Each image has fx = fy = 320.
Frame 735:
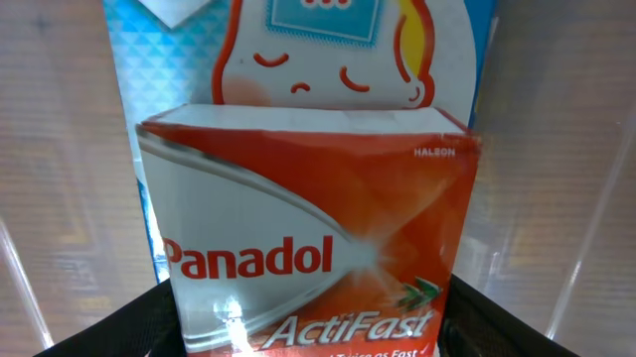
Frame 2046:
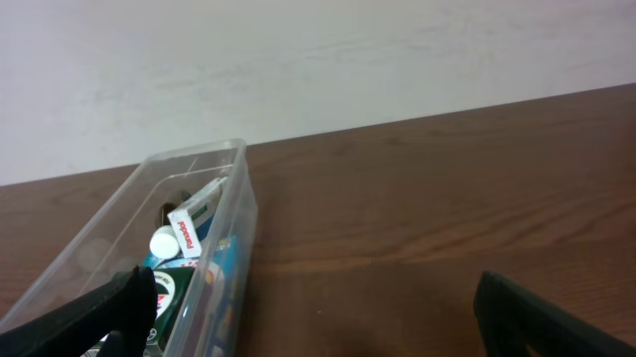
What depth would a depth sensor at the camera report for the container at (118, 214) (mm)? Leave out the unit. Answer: 327
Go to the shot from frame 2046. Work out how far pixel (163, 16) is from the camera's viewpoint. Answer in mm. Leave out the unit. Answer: 508
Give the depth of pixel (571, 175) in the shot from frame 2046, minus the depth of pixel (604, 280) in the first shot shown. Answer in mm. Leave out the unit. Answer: 220
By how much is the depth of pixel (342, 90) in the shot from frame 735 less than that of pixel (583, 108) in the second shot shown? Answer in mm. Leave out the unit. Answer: 421
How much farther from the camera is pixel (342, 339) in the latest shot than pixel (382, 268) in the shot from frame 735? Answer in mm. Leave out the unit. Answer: 187
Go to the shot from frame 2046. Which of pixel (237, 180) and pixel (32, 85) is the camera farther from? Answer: pixel (32, 85)
